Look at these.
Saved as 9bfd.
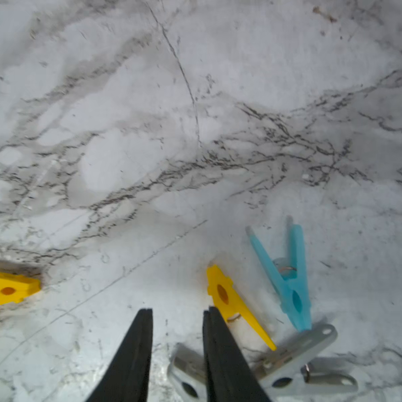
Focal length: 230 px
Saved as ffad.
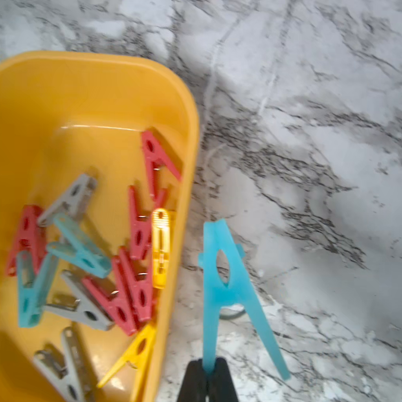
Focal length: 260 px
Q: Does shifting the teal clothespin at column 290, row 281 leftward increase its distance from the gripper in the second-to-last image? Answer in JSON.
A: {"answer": false}
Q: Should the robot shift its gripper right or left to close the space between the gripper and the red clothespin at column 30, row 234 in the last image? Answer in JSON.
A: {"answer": "left"}
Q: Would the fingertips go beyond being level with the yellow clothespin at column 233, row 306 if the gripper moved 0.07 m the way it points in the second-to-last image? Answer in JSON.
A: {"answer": true}
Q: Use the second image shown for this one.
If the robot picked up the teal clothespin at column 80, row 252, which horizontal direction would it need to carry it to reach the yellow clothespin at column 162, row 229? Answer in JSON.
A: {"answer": "right"}
